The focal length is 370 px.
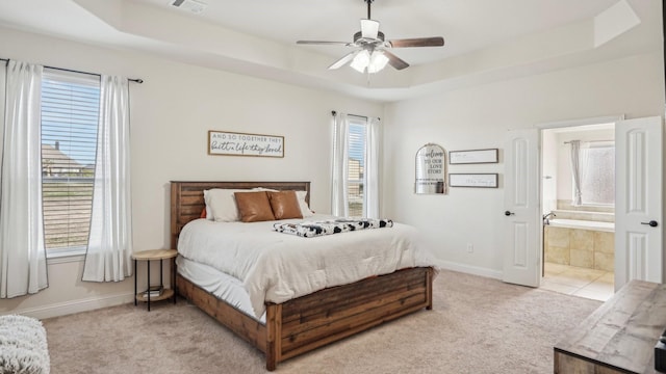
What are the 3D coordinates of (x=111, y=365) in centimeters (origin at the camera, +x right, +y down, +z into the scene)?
(-153, 124, 254)

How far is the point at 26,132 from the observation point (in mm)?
3221

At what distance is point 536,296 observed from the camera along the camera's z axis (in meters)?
4.09

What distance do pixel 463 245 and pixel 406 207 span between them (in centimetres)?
112

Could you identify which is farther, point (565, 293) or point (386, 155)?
point (386, 155)

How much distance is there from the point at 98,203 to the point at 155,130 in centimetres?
94

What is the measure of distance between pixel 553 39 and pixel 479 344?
3196 mm

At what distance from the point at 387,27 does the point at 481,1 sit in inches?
37.0

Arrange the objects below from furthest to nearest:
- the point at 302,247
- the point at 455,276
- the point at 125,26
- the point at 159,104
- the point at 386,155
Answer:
1. the point at 386,155
2. the point at 455,276
3. the point at 159,104
4. the point at 125,26
5. the point at 302,247

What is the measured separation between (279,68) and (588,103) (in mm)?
3538

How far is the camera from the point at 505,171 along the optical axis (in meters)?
4.70

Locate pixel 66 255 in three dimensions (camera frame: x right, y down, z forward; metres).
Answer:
(-2.53, 0.65, 3.46)

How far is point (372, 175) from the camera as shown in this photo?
596 centimetres

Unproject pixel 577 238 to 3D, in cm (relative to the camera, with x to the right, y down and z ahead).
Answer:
(374, 79, 561)

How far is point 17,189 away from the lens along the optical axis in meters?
3.16

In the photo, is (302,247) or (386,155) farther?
(386,155)

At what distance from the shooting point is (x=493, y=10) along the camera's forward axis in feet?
11.3

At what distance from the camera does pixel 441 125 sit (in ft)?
17.9

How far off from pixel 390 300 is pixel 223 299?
1.44 metres

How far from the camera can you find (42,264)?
3.30 meters

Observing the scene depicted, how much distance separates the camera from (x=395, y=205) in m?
6.12

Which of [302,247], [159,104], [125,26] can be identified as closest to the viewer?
[302,247]
